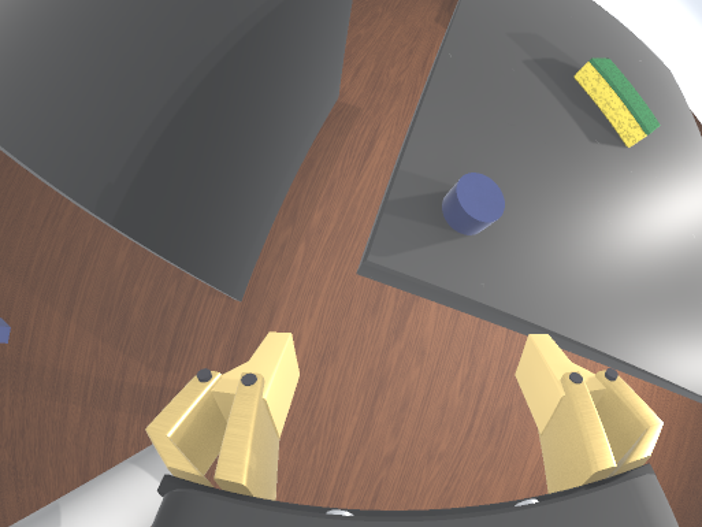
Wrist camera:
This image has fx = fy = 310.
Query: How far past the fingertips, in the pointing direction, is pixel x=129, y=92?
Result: 19.0 cm.
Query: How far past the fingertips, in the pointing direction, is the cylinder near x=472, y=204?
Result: 7.9 cm.
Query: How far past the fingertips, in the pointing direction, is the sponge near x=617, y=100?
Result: 21.3 cm.
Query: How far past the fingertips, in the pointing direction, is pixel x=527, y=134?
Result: 16.1 cm.
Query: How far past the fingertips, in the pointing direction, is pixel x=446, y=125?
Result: 14.1 cm.
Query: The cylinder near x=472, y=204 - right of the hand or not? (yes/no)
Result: Yes.
